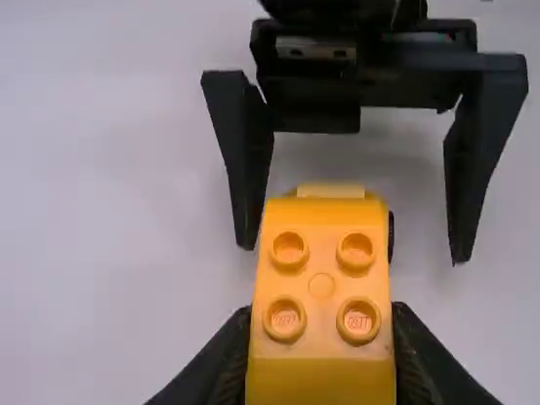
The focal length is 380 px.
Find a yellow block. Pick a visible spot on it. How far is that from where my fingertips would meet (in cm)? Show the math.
Where the fingertips would meet: pixel (322, 325), depth ≈ 9.5 cm
Yellow block: pixel (322, 374), depth ≈ 7.9 cm
Ahead = object depth − fingertip depth = 7.9 − 9.5 = -1.6 cm
Right of the fingertips ≈ 0.0 cm
Down from the fingertips ≈ 0.5 cm
Total distance = √(ahead² + right² + down²) = √((-1.6)² + 0.0² + 0.5²) = 1.7 cm
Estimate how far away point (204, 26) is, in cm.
34.7
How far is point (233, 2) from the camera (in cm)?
37.1
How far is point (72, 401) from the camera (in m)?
0.17
